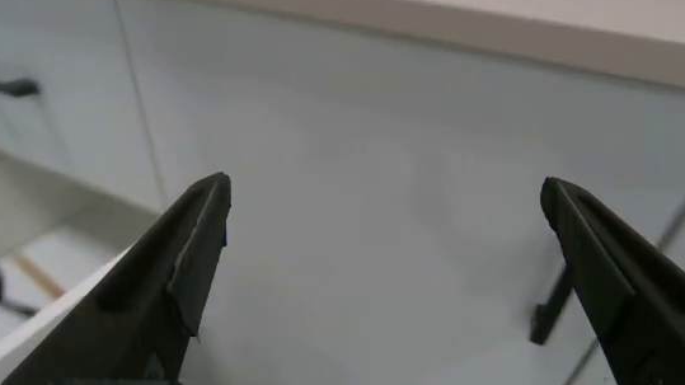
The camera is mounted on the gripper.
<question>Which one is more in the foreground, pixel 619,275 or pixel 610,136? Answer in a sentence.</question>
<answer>The closer one is pixel 619,275.</answer>
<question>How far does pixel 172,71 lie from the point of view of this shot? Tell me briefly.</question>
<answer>About 30.7 cm.</answer>
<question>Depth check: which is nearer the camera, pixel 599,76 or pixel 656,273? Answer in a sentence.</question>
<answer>That would be pixel 656,273.</answer>
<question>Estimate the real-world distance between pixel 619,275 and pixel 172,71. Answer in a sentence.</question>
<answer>That's roughly 30.7 cm.</answer>
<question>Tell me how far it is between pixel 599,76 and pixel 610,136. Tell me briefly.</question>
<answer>roughly 3.3 cm</answer>
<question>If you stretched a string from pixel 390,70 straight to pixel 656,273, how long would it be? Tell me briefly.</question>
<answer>Straight line: 18.0 cm.</answer>
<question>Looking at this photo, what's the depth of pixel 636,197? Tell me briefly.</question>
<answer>22.3 cm from the camera.</answer>
